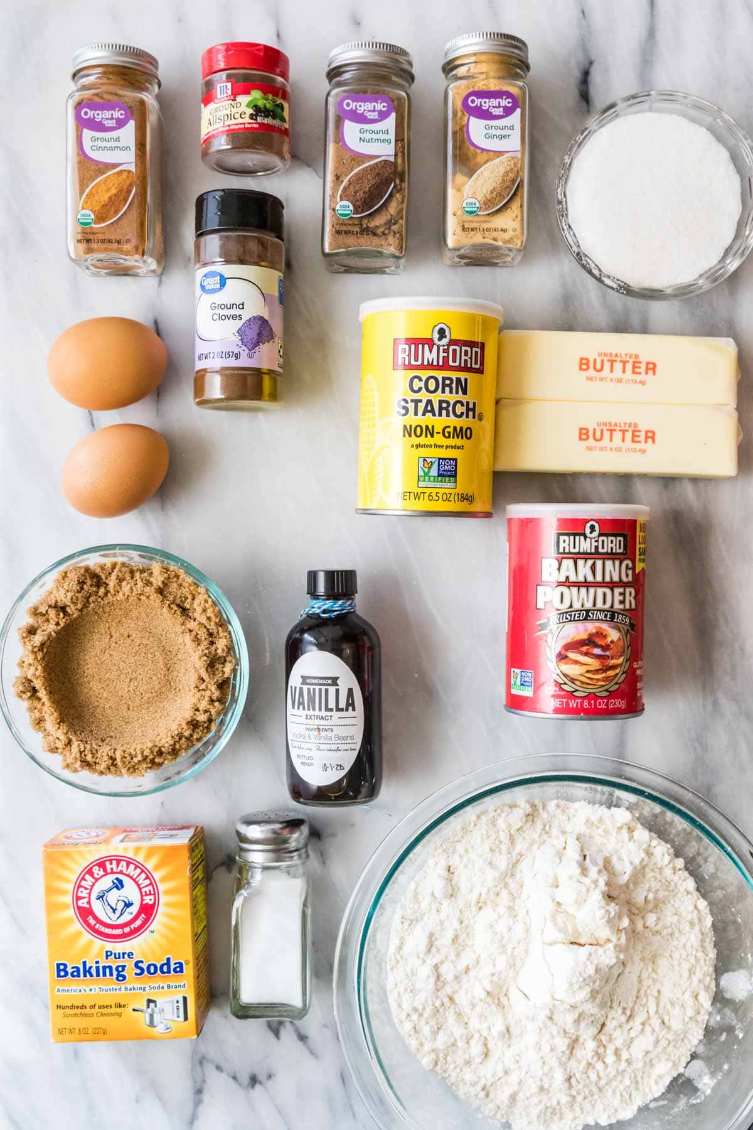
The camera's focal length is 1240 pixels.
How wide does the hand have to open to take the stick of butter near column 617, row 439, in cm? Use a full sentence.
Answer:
The physical width of the stick of butter near column 617, row 439 comes out to 3.4 cm.
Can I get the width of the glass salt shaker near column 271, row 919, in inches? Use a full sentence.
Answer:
A gripper closing on the glass salt shaker near column 271, row 919 needs an opening of about 1.5 in.
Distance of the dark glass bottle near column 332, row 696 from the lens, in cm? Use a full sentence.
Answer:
The estimated depth of the dark glass bottle near column 332, row 696 from the camera is 59.1 cm.
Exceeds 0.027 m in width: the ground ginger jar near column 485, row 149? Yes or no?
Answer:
yes
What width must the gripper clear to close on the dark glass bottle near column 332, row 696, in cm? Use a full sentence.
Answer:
The width of the dark glass bottle near column 332, row 696 is 4.4 cm.
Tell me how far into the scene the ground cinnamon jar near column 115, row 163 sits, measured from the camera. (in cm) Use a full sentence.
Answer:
Seen from the camera, the ground cinnamon jar near column 115, row 163 lies at a depth of 60.0 cm.
